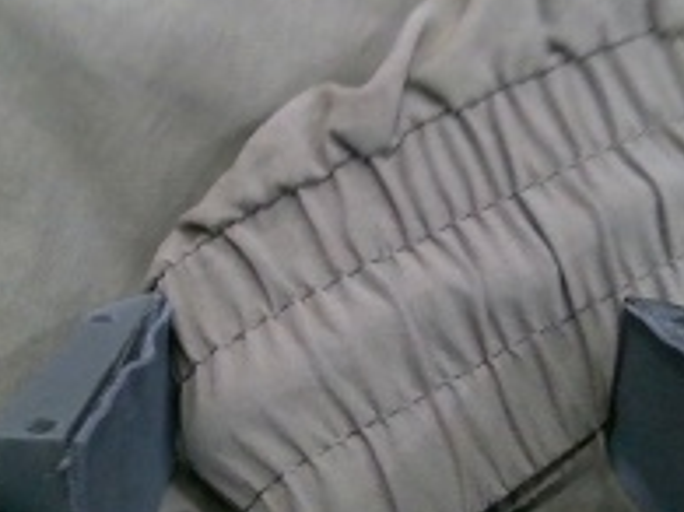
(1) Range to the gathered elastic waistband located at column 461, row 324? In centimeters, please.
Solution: The camera is 9.4 cm from the gathered elastic waistband located at column 461, row 324.
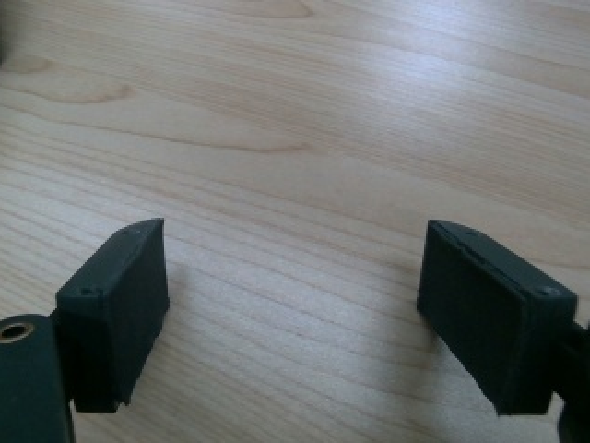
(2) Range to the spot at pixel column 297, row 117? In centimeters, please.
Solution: The camera is 13.6 cm from the spot at pixel column 297, row 117.
